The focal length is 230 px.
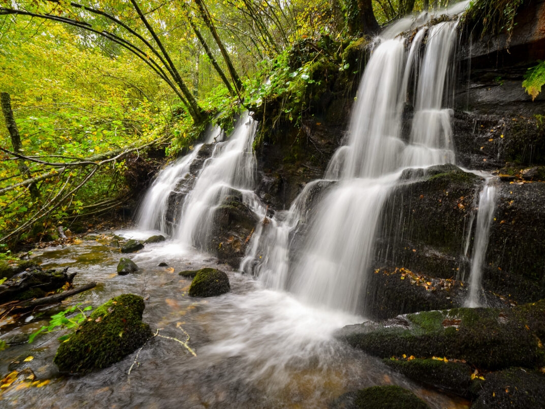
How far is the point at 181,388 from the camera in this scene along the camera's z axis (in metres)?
2.22

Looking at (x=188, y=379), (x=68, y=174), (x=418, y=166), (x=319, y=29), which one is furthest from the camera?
(x=319, y=29)

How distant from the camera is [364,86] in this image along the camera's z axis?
5808 millimetres

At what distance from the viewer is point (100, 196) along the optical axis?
999 cm

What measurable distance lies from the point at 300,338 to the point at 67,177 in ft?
23.9

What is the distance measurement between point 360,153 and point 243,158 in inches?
148

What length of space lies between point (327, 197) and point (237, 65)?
12.2 metres

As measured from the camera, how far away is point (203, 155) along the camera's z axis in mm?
9565

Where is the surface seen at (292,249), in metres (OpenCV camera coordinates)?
(0.44, 0.94, 4.79)

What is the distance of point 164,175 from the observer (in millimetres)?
10567

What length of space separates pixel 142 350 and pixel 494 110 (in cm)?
702

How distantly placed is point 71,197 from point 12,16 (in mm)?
4036

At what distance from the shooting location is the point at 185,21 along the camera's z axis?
7006 millimetres

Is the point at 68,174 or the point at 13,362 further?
the point at 68,174

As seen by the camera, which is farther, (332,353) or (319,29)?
(319,29)

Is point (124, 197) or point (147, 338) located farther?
point (124, 197)

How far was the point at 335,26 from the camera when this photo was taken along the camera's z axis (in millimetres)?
8623

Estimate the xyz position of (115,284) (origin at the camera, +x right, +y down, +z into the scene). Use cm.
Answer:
(-286, 147, 439)

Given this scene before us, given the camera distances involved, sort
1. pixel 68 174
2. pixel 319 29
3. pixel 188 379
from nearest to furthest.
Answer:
pixel 188 379 → pixel 68 174 → pixel 319 29

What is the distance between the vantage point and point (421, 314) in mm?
2546

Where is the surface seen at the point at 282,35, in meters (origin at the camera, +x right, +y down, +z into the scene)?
(0.47, -7.35, 9.97)

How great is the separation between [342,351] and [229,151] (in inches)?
291

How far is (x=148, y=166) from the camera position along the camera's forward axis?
36.1ft
